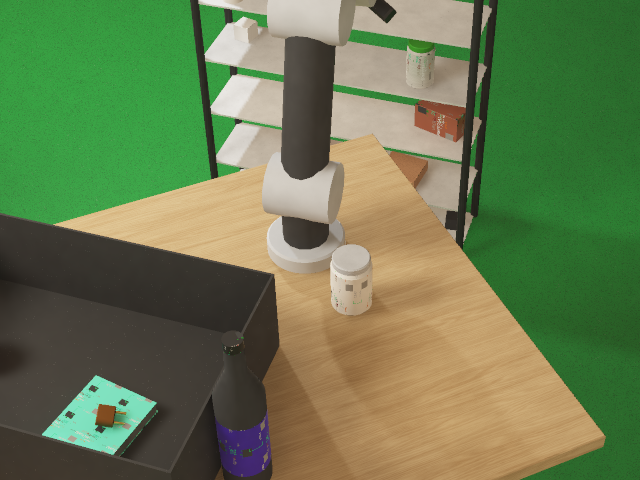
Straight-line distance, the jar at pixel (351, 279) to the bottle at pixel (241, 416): 0.40 m.
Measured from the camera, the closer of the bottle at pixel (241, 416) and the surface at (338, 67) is the bottle at pixel (241, 416).
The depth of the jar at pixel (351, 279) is 1.87 m.
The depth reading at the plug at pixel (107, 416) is 1.74 m.
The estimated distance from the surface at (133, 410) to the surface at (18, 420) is 0.19 m.
